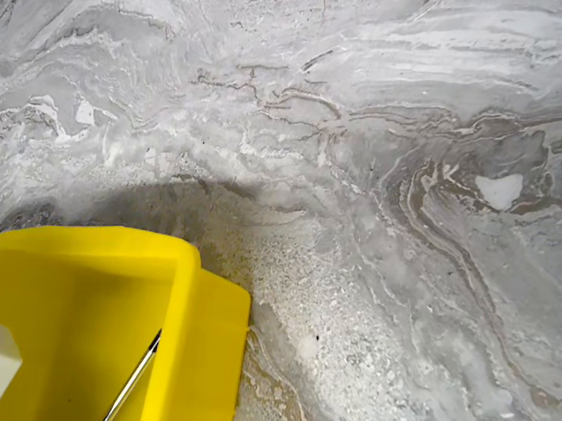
Report the depth value at the spot at column 424, row 49. Measure in centimetres. Round it. Number only.
29
Camera-to-spot at column 83, row 137 range, in centimetres? Round it. Number only.
43
Camera distance of the spot at column 76, row 210, in centimetres? Round it. Number only.
40
Which sits closer to the camera, the spot at column 397, row 33 or the spot at column 539, row 291, in this frame?
spot at column 539, row 291
Is the separation between the spot at column 66, row 62 and the camera under 91 cm? (Y/N)
Y
